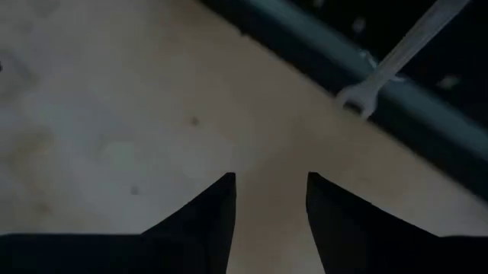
Q1. how far do the fingers have to go forward to get to the hanging silver wrench at pixel (396, 62)
[A] 5.5 centimeters [B] 1.1 centimeters [C] 2.5 centimeters [D] 12.1 centimeters
A1. [A]

Q2. What vertical correction in the tool frame aligns the tool tip with the hanging silver wrench at pixel (396, 62)?
[A] up: 4.7 centimeters [B] down: 4.7 centimeters
A2. [A]

Q3. Does the end effector have to travel left to line up with the hanging silver wrench at pixel (396, 62)?
[A] Yes [B] No
A3. [B]

